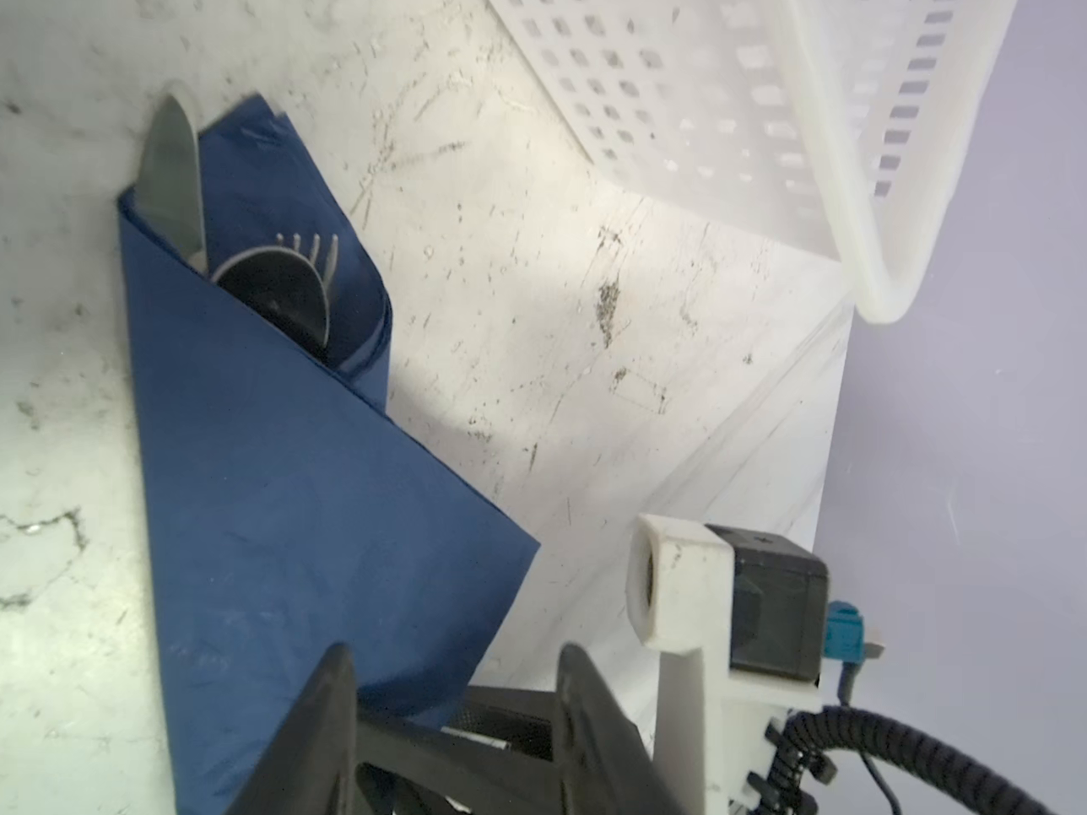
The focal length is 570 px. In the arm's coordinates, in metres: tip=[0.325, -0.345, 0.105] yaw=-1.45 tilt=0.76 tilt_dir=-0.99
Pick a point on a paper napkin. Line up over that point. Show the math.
Paper napkin: at (281, 487)
Where the gripper would land: (265, 518)
Error right in the image ≈ 0.005 m
Error up in the image ≈ 0.007 m
Image right, in the arm's axes = (cos(yaw), sin(yaw)) = (cos(-1.45), sin(-1.45)) = (0.121, -0.993)
Image up, in the arm's axes = (-sin(yaw), cos(yaw)) = (0.993, 0.121)
Move = error right * image right + error up * image up = 0.005 * (0.121, -0.993) + 0.007 * (0.993, 0.121) = (0.008, -0.004) m
Goal = tip + move = (0.325, -0.345) + (0.008, -0.004) = (0.333, -0.349) m
Length of the move = sqrt(0.008^2 + (-0.004)^2) = 0.009 m
Lined up before moving (within 0.02 m)? 0.009 < 0.02, so yes
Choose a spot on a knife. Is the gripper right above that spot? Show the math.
Knife: at (171, 179)
Where the gripper would land: (265, 518)
Error right in the image ≈ -0.016 m
Error up in the image ≈ 0.083 m
Image right, in the arm's axes = (cos(yaw), sin(yaw)) = (cos(-1.45), sin(-1.45)) = (0.121, -0.993)
Image up, in the arm's axes = (-sin(yaw), cos(yaw)) = (0.993, 0.121)
Move = error right * image right + error up * image up = -0.016 * (0.121, -0.993) + 0.083 * (0.993, 0.121) = (0.080, 0.026) m
Goal = tip + move = (0.325, -0.345) + (0.080, 0.026) = (0.405, -0.319) m
Length of the move = sqrt(0.080^2 + 0.026^2) = 0.084 m
Lined up (within 0.02 m)? 0.084 >= 0.02, so no
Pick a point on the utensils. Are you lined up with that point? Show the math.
Utensils: at (281, 276)
Where the gripper would land: (265, 518)
Error right in the image ≈ 0.006 m
Error up in the image ≈ 0.061 m
Image right, in the arm's axes = (cos(yaw), sin(yaw)) = (cos(-1.45), sin(-1.45)) = (0.121, -0.993)
Image up, in the arm's axes = (-sin(yaw), cos(yaw)) = (0.993, 0.121)
Move = error right * image right + error up * image up = 0.006 * (0.121, -0.993) + 0.061 * (0.993, 0.121) = (0.061, 0.001) m
Goal = tip + move = (0.325, -0.345) + (0.061, 0.001) = (0.386, -0.344) m
Length of the move = sqrt(0.061^2 + 0.001^2) = 0.061 m
Lined up (within 0.02 m)? 0.061 >= 0.02, so no
